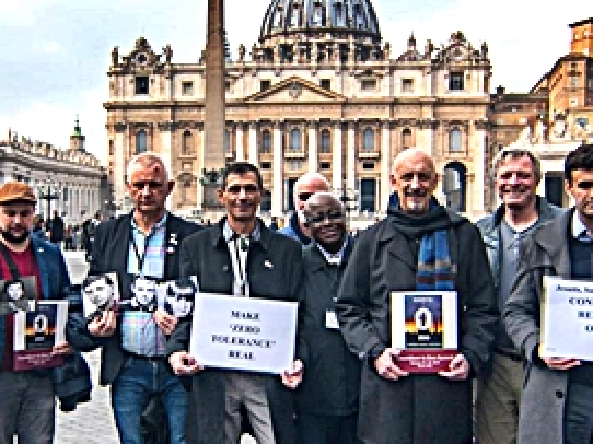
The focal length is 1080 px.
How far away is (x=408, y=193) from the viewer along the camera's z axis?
5.27 m

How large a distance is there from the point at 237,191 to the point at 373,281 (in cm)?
83

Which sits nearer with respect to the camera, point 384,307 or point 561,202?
point 384,307

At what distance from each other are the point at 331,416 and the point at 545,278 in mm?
1418

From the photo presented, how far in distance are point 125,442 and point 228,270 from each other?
1.12 metres

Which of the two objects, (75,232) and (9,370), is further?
(75,232)

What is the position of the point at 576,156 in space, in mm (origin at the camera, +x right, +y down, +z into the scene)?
(1265, -293, 5024)

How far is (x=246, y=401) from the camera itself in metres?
5.47

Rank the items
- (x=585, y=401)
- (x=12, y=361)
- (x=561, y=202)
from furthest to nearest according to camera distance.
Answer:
1. (x=561, y=202)
2. (x=12, y=361)
3. (x=585, y=401)

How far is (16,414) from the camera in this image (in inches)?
233

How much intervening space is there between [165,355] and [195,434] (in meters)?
0.45

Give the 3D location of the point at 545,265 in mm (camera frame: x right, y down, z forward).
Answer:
(1135, 204, 5026)

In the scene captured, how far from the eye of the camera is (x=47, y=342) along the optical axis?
19.3ft

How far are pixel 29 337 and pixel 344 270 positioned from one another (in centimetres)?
180

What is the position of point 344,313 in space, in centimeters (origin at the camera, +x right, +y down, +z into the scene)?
(23, 45, 530)

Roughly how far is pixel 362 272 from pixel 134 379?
1401 millimetres

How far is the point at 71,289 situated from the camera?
6149 millimetres

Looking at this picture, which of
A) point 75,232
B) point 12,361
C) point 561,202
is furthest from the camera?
point 561,202

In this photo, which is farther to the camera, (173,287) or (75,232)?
(75,232)

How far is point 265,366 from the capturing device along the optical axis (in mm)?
5329

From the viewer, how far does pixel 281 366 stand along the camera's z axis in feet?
17.5

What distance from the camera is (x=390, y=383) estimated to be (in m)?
5.17

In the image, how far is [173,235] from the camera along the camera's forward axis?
591 cm
